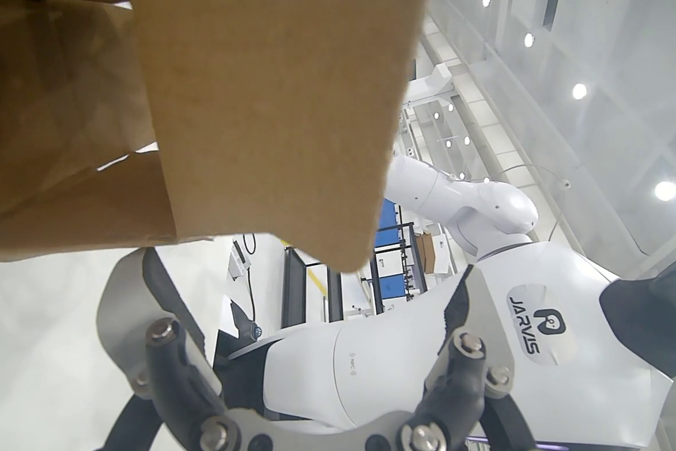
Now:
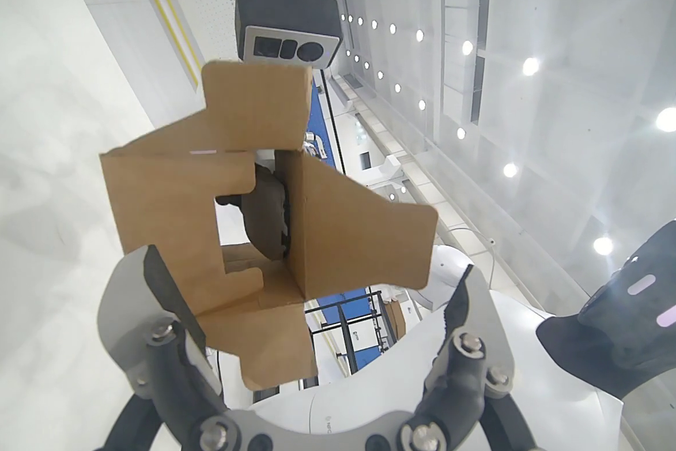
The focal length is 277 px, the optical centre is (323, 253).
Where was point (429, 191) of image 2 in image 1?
[480, 111]
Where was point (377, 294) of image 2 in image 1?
[409, 225]
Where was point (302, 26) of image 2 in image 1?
out of view
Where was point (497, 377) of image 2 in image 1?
on the gripper
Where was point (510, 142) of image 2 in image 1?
[586, 55]
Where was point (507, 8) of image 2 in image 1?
out of view
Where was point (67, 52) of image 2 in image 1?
out of view
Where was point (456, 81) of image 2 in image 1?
out of view
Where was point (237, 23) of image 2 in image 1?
out of view
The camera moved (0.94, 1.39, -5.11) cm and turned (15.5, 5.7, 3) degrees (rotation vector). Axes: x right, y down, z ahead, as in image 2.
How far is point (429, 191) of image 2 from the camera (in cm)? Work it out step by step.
Match in image 1: (480, 111)
Lens distortion: small
Corrected for the turn = (480, 111) rotated by (-15.5, -5.7, -3) degrees = (428, 194)
Disparity in y = 194 - 191 = 3 px, too small to triangulate
Estimated depth ~ 600.4 cm
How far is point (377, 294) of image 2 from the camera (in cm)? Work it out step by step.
Match in image 1: (409, 225)
Lens distortion: small
Corrected for the turn = (409, 225) rotated by (-15.5, -5.7, -3) degrees = (380, 297)
Disparity in x = 380 - 377 = 3 px, too small to triangulate
Estimated depth ~ 220.9 cm
